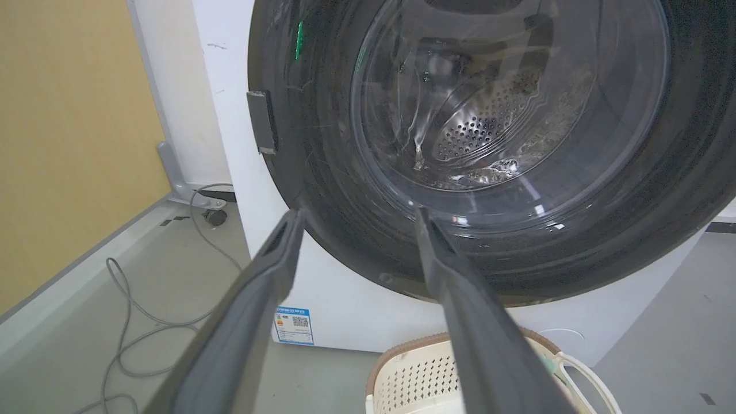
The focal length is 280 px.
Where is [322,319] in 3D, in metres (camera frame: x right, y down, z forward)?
(-0.074, 0.209, 0.488)

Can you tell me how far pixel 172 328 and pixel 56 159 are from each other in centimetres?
46.4

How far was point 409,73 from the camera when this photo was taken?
311 millimetres

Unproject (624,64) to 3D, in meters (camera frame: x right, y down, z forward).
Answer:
(0.262, -0.137, 0.268)

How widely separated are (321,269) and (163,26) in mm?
847

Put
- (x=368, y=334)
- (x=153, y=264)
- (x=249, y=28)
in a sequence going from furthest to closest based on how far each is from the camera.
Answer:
(x=153, y=264), (x=368, y=334), (x=249, y=28)

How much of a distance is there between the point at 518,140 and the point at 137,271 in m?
0.947

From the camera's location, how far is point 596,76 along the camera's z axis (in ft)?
0.954

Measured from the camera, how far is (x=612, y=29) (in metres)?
0.258

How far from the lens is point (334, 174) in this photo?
32.3 centimetres

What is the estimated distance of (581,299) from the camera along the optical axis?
1.333 feet

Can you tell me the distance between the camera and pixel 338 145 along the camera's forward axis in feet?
1.037

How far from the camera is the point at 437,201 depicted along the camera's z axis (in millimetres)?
382

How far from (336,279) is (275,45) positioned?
0.321 metres

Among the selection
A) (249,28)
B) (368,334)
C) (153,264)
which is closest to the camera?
(249,28)

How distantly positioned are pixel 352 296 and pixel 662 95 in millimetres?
451

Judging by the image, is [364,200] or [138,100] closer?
[364,200]

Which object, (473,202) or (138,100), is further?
(138,100)

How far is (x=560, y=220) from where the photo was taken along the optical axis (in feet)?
1.099

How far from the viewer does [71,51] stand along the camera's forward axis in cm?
60.0

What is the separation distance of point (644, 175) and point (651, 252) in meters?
0.086

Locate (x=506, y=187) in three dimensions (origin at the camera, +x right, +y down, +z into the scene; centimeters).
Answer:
(18.8, -1.7, 37.0)

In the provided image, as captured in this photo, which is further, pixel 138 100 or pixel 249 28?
pixel 138 100
